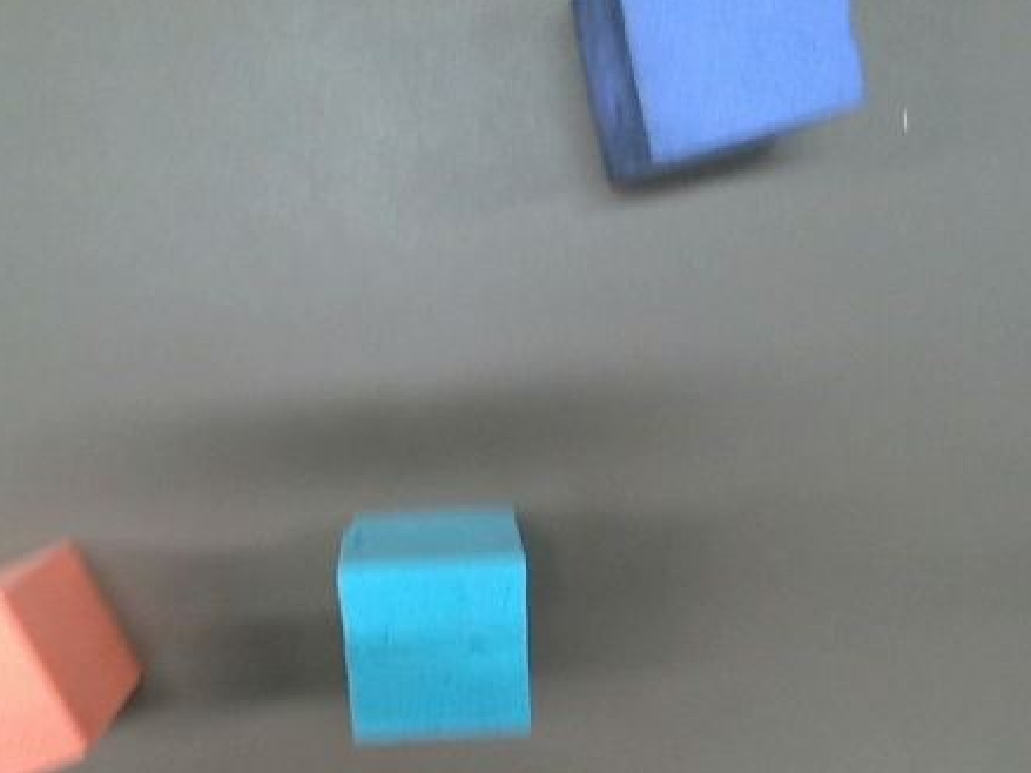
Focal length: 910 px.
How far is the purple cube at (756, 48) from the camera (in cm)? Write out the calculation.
Physical size ≈ 7.7 cm
Opposite edges: (585, 72), (853, 36)
Size in the image = √((853 - 585)² + (72 - 36)²) = 270 px
Distance = focal length × physical size / size in the image = 910 × 7.7 / 270 = 26.0 cm
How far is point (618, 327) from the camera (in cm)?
31.9
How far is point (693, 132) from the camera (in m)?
0.246
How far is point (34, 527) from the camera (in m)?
0.341
